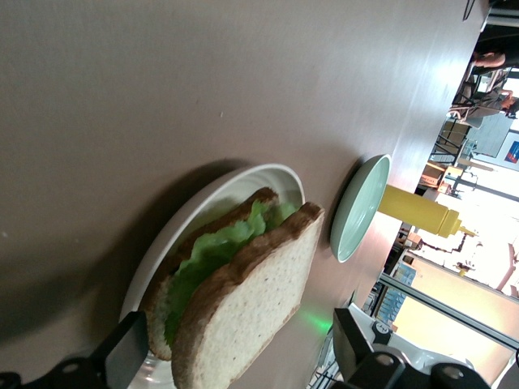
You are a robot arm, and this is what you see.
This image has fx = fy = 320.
[INFO] gap fingertips the slice @ (238, 308): 0.8in
